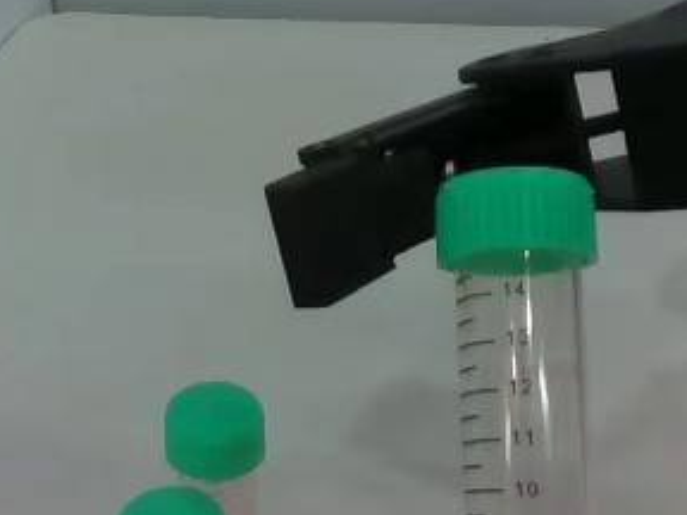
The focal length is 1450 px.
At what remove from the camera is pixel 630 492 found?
0.457m

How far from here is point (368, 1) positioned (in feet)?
2.561

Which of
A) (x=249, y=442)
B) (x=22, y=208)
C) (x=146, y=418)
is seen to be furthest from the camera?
(x=22, y=208)

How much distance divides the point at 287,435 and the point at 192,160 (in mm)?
201

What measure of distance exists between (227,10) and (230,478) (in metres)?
0.533

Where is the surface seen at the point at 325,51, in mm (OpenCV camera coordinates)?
(-9, -107, 750)

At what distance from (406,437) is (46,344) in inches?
5.30

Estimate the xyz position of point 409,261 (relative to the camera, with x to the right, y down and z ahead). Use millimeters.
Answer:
(25, 1, 572)

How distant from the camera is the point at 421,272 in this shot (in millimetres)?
565

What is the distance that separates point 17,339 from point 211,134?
179 mm

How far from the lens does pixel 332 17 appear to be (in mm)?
789

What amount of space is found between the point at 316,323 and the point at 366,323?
0.018 metres

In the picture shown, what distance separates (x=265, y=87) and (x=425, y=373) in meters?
0.248

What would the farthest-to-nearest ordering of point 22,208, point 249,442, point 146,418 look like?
1. point 22,208
2. point 146,418
3. point 249,442

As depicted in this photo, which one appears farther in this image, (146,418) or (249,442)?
(146,418)

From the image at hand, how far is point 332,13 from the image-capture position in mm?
788

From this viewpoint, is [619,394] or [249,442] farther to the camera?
[619,394]

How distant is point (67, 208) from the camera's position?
0.602 meters

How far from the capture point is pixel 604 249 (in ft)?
1.902

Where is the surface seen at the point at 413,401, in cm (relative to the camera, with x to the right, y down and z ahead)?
(2.3, 4.8, 49.4)

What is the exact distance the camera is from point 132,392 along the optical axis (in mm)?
493

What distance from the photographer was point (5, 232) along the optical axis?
0.583 metres
